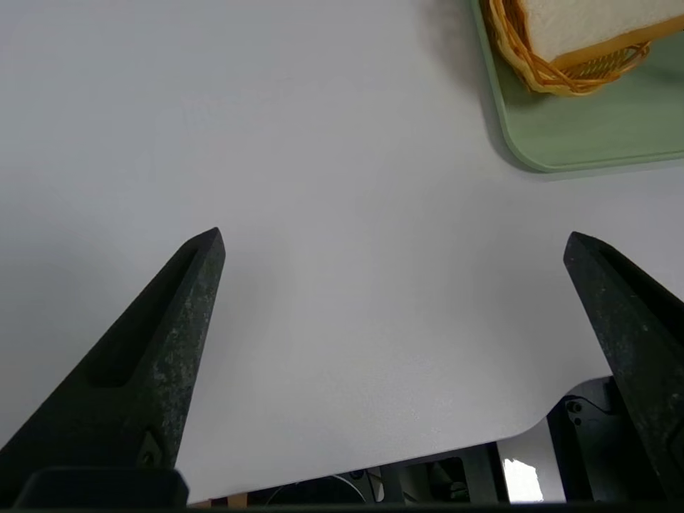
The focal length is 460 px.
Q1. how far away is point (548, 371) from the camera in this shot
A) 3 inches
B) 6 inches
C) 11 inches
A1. C) 11 inches

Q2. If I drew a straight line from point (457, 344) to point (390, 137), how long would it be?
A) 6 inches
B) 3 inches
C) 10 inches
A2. A) 6 inches

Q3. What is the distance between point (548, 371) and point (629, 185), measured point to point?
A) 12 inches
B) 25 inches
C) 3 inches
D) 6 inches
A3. D) 6 inches

